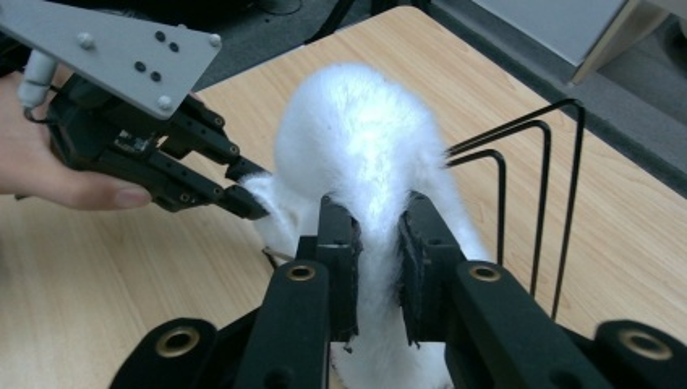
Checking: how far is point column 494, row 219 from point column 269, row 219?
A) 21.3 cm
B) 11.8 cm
A
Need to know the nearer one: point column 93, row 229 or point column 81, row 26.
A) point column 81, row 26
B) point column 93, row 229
A
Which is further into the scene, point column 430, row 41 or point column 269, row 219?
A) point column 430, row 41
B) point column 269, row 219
A
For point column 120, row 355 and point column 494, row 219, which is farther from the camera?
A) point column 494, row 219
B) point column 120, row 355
A
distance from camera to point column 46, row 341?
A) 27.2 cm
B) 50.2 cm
A
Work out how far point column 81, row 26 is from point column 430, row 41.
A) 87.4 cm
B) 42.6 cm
B
